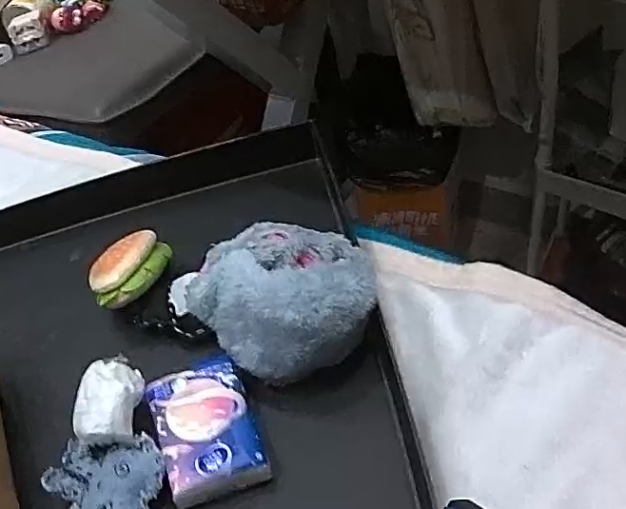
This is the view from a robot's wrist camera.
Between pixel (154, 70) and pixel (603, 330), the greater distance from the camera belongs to pixel (154, 70).
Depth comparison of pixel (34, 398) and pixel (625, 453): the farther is pixel (34, 398).
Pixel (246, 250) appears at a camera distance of 36.6 cm.
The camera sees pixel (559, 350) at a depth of 35.7 cm.
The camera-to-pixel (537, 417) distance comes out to 33.7 cm.
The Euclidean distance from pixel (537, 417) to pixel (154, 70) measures 52.8 cm.
